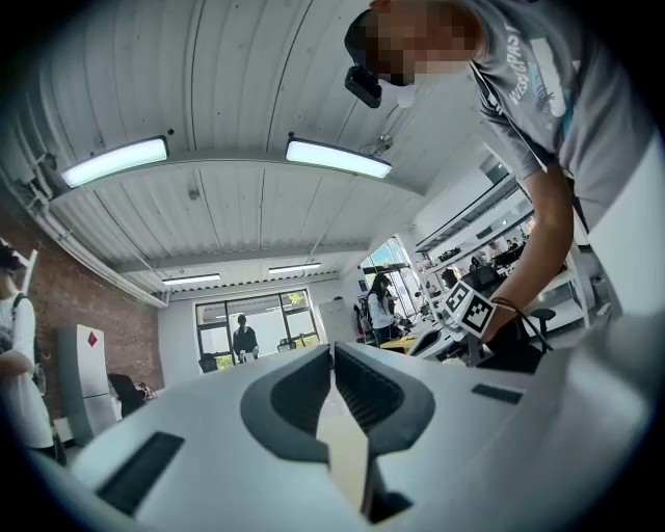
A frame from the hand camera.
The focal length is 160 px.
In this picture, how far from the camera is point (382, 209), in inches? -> 119.0 inches.
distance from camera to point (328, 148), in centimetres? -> That's 124.8 centimetres.
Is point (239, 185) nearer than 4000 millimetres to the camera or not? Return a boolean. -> True
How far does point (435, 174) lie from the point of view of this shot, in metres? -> I'd estimate 2.345 metres.
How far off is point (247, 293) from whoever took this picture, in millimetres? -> Around 4415 millimetres.
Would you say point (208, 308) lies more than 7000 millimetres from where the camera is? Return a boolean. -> False
